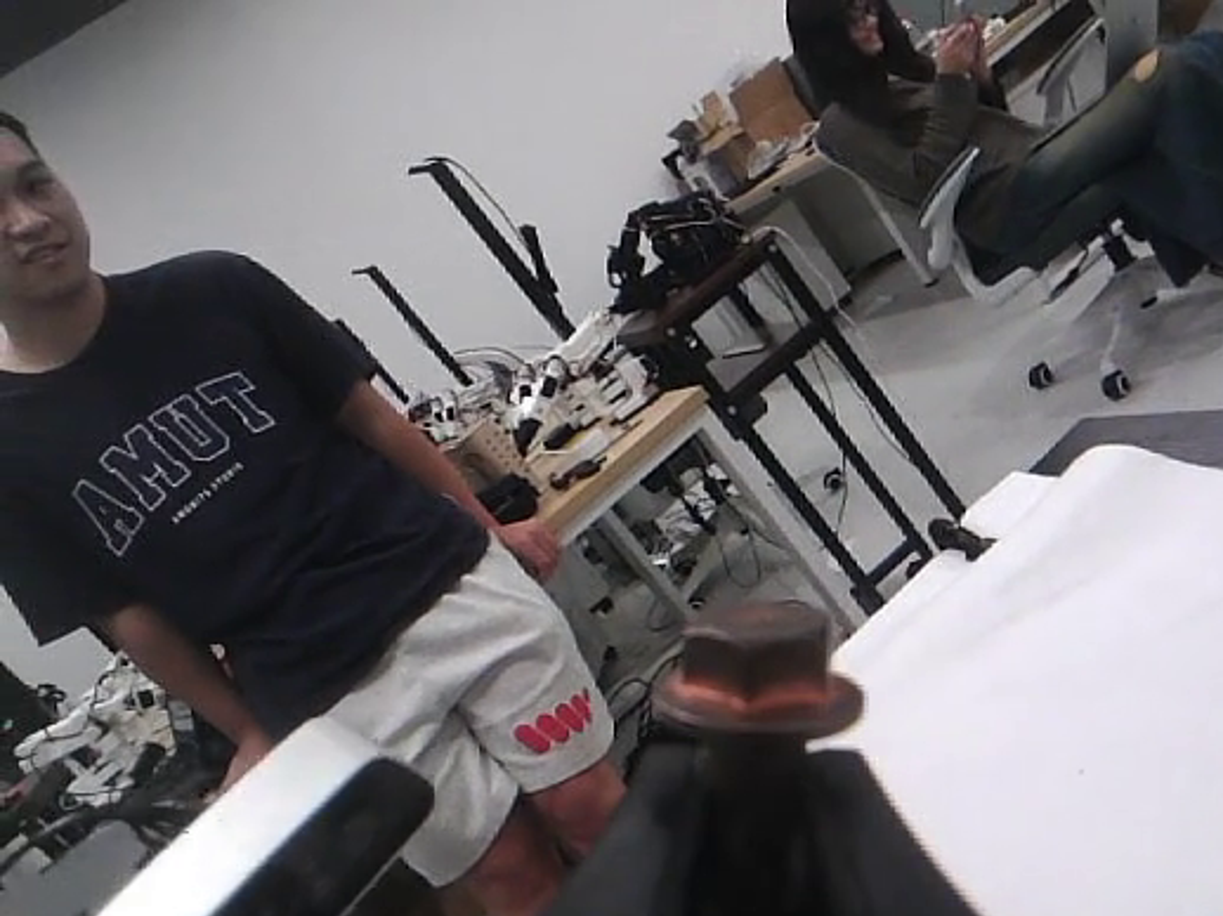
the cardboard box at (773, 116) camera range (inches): 174.1
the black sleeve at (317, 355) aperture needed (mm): 78
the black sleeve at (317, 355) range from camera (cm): 152.4
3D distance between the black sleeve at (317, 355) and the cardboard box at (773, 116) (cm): 324.3
